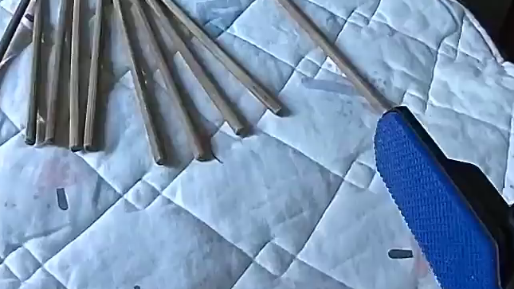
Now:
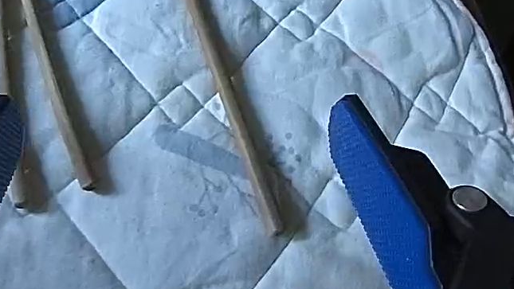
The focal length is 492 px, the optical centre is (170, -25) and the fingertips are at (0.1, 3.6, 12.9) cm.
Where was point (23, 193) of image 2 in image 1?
[238, 124]
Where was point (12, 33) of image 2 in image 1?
[185, 41]
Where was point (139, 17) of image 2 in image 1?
[264, 25]
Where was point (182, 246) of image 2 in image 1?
[342, 132]
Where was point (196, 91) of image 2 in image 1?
[314, 60]
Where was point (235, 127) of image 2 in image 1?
[346, 71]
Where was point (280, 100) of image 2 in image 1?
[363, 56]
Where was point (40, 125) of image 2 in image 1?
[230, 89]
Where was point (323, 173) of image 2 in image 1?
[400, 88]
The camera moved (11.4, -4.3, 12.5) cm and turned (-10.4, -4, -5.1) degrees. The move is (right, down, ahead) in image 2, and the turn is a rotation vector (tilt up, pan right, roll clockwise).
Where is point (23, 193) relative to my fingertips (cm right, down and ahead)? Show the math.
In image 1: (238, 124)
Lens distortion: too large to triangulate
Depth ≈ 17.3 cm
Right of the camera ≈ -5.8 cm
Down from the camera ≈ 8.5 cm
From the fingertips = (right, down, depth) − fingertips = (-5.8, 8.5, 17.3) − (0.1, 3.6, 12.9) = (-5.9, 4.9, 4.4) cm
Between the fingers? no
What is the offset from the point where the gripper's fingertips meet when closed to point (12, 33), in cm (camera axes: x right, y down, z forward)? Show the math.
In image 1: (185, 41)
Lens distortion: small
With the camera's turn undone = (185, 41) rotated by (10.4, 4, 5.1) degrees = (217, -46)
Shift in x = 217 − 12 = 205 px
Pixels from centre = 217 − 170 = 47 px
Depth = (focal length × move right − pixels from centre × move ahead) / shift = (492 × 11.4 − 47 × 12.5) / 205 = (5608.8 − 587.5) / 205 = 5021.3 / 205 = 24.5 cm
Right of the camera ≈ -8.2 cm
Down from the camera ≈ 3.0 cm
From the fingertips = (right, down, depth) − fingertips = (-8.2, 3.0, 24.5) − (0.1, 3.6, 12.9) = (-8.3, -0.6, 11.6) cm
Between the fingers? no
